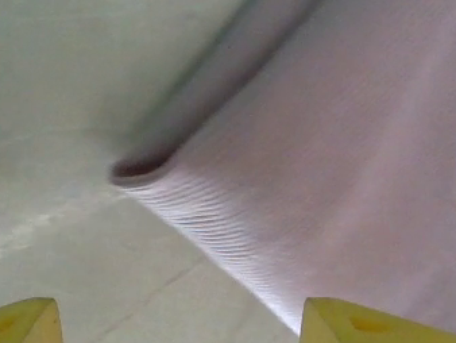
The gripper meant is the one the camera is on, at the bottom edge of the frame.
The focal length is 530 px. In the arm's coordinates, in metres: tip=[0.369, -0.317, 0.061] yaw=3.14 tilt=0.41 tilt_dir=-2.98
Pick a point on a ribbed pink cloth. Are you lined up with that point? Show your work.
Ribbed pink cloth: pixel (390, 141)
Where the gripper would land: (115, 219)
Error right in the picture ≈ 0.078 m
Error up in the picture ≈ 0.008 m
Picture right, in the arm's axes = (cos(yaw), sin(yaw)) = (cos(3.14), sin(3.14)) = (-1.000, 0.002)
Picture up, in the arm's axes = (-sin(yaw), cos(yaw)) = (-0.002, -1.000)
Move = error right * picture right + error up * picture up = 0.078 * (-1.000, 0.002) + 0.008 * (-0.002, -1.000) = (-0.078, -0.008) m
Target = tip + move = (0.369, -0.317) + (-0.078, -0.008) = (0.291, -0.325) m
Distance to move = sqrt((-0.078)^2 + (-0.008)^2) = 0.078 m
Lined up (within 0.02 m)? 0.078 >= 0.02, so no
